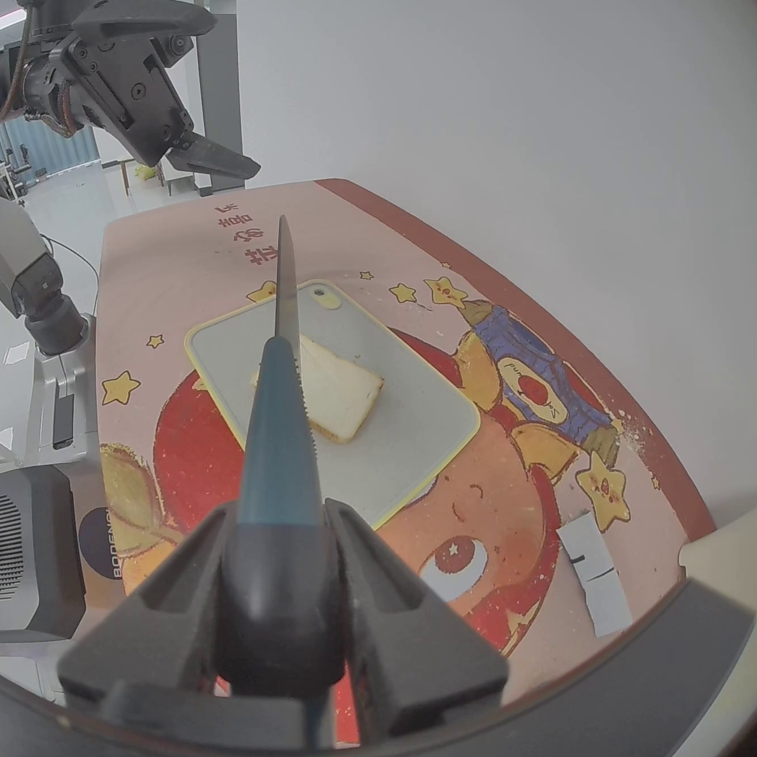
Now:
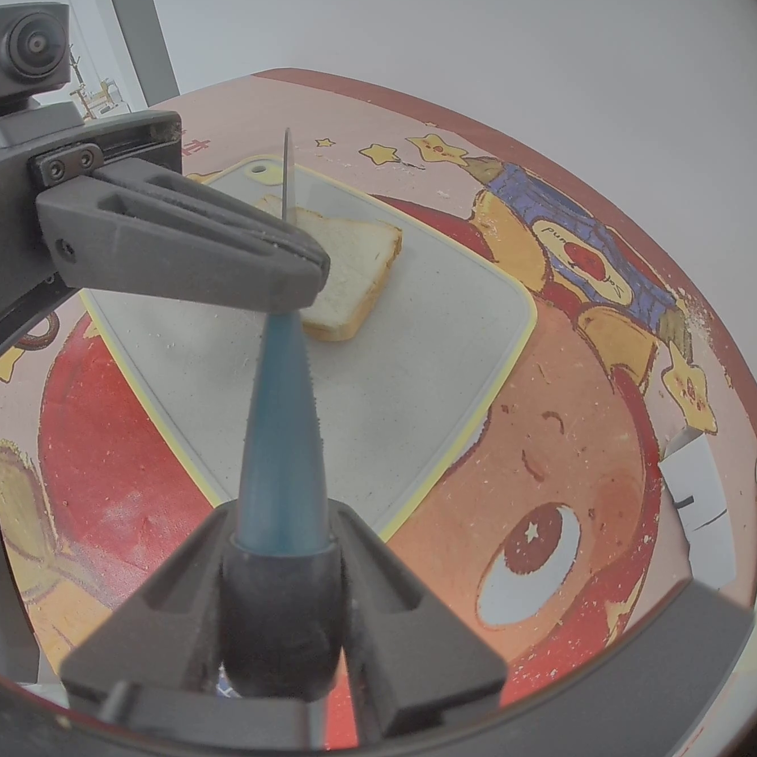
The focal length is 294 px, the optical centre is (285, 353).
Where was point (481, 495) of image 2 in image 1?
[424, 521]
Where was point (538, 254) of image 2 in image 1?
[495, 384]
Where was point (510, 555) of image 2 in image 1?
[438, 559]
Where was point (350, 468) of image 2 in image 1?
[354, 494]
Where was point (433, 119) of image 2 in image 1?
[449, 260]
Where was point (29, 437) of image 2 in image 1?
[145, 446]
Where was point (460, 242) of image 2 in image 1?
[441, 372]
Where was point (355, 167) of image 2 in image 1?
[384, 303]
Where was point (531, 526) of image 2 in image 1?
[453, 546]
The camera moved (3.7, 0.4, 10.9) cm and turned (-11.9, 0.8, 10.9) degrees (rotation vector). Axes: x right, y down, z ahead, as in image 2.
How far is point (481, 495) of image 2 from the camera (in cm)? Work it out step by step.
In image 1: (424, 521)
Lens distortion: too large to triangulate
Depth by eye ≈ 10.0 cm
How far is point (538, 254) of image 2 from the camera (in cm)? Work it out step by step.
In image 1: (495, 384)
Lens distortion: too large to triangulate
Depth by eye ≈ 16.1 cm
